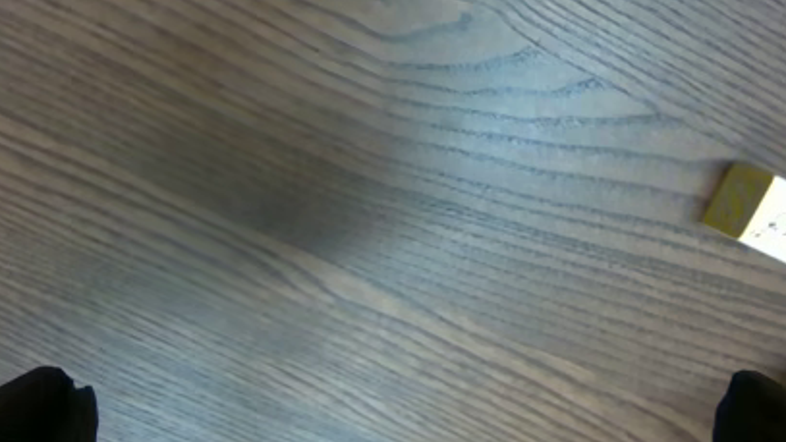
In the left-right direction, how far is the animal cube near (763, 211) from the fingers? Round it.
Roughly 15 centimeters right.

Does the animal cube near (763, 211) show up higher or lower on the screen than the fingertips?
The animal cube near (763, 211) is higher in the picture.

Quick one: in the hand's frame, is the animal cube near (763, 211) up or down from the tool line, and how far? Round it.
You'd move 5 centimeters down.

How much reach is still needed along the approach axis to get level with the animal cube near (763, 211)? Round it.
I'd say 15 centimeters.

